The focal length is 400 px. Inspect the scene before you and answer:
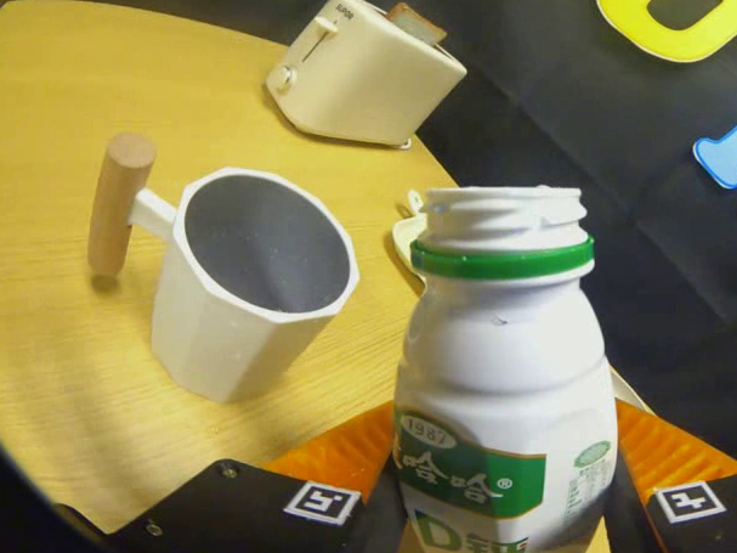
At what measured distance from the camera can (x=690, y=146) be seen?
444 millimetres

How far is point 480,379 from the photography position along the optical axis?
0.075 meters

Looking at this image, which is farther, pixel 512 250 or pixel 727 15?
pixel 727 15

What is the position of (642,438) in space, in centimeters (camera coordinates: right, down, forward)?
(7.3, 5.7, 8.6)

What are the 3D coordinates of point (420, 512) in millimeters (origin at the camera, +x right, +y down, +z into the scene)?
(7, 76, 94)

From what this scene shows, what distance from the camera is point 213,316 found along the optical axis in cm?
14.1

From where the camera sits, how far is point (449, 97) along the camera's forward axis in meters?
0.679

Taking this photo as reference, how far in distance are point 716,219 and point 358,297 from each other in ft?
1.878

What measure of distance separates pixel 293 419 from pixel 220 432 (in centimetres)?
4.7

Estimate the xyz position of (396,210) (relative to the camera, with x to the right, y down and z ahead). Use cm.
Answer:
(3.2, -8.9, 46.8)

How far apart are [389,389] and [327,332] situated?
0.062m

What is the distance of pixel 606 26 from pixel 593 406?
2.461ft

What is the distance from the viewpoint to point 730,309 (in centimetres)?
45.5

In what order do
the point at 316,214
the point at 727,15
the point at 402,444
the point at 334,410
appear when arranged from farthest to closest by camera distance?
the point at 727,15 → the point at 334,410 → the point at 316,214 → the point at 402,444

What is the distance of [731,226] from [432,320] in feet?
2.151

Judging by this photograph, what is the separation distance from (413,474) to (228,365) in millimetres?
105

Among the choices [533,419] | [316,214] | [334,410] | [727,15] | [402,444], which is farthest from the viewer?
[727,15]

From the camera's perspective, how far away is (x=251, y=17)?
61.4 centimetres

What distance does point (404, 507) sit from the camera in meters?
0.099

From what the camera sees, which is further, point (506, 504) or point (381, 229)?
point (381, 229)

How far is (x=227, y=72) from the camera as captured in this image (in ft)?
1.462

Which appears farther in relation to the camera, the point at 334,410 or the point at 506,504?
the point at 334,410

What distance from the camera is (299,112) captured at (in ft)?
1.361
